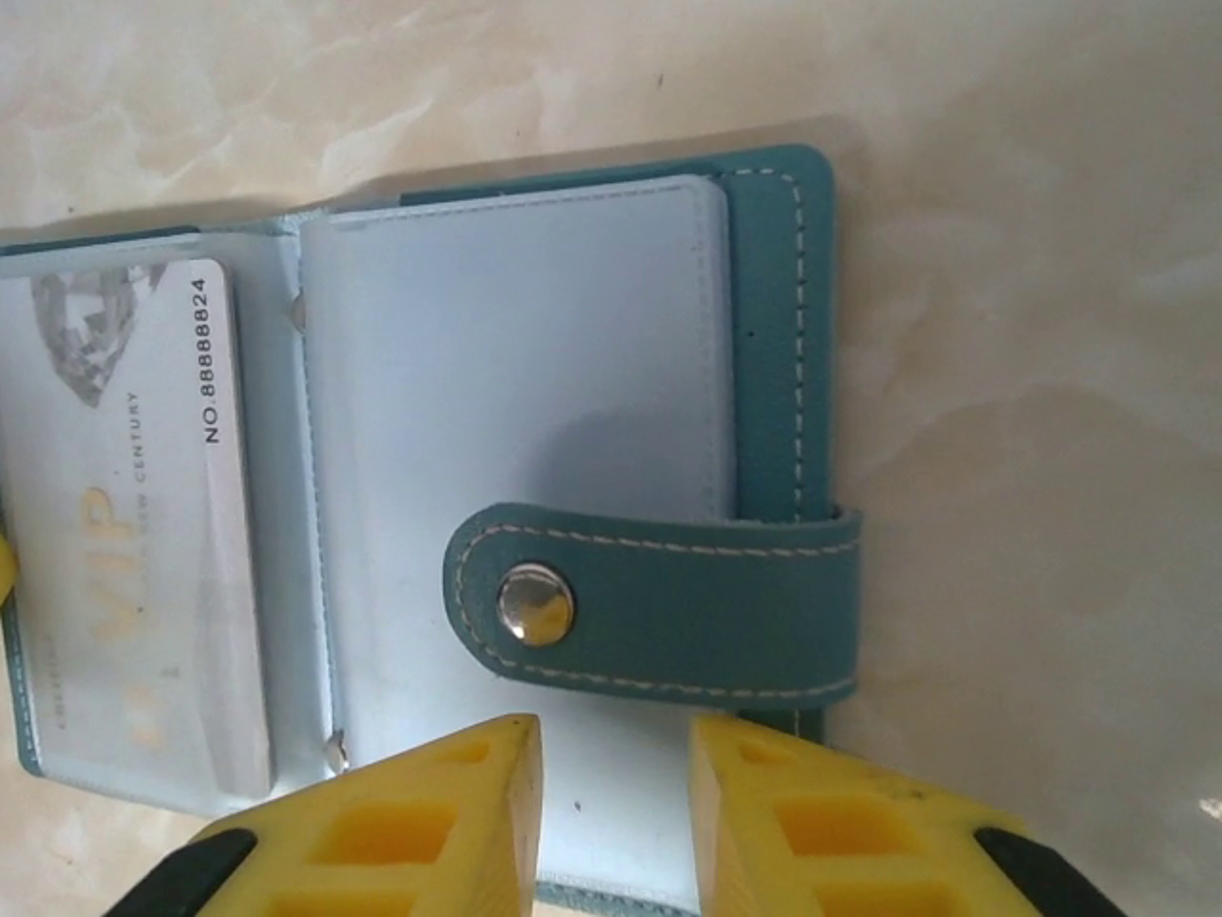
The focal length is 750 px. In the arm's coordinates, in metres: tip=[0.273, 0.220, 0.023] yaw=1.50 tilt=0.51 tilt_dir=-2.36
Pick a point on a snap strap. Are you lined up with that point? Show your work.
Snap strap: pixel (659, 602)
Going straight down, the gripper lands at: (634, 729)
Offset right in the image: about 0.007 m
Offset up in the image: about 0.021 m
Image right, in the arm's axes = (cos(yaw), sin(yaw)) = (cos(1.50), sin(1.50)) = (0.071, 0.997)
Image up, in the arm's axes = (-sin(yaw), cos(yaw)) = (-0.997, 0.071)
Move = offset right * image right + offset up * image up = 0.007 * (0.071, 0.997) + 0.021 * (-0.997, 0.071) = (-0.020, 0.008) m
Target = tip + move = (0.273, 0.220) + (-0.020, 0.008) = (0.253, 0.228) m
Length of the move = sqrt((-0.020)^2 + 0.008^2) = 0.022 m
Lined up (within 0.02 m)? 0.022 >= 0.02, so no
